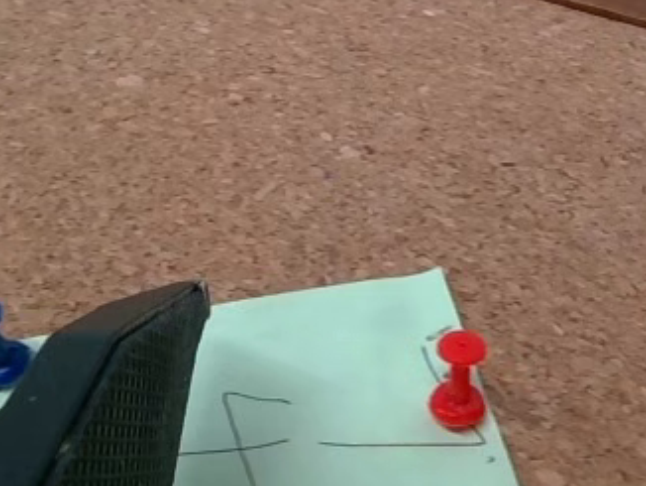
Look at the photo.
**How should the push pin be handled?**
Grip its plastic body, avoiding the sharp point

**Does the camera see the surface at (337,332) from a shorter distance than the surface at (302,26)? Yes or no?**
yes

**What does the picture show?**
A pale green paper with pen lines lies on a cork surface, with a red push pin at its right edge, part of a blue object at the left, and a dark gripper finger in front.

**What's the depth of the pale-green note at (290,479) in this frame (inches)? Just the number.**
4.2

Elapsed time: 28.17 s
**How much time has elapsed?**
The elapsed time is 28.17 s.

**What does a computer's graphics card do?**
It processes and renders images for display on a screen.

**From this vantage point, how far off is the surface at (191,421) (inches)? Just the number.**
4.5

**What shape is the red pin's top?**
Round and flat

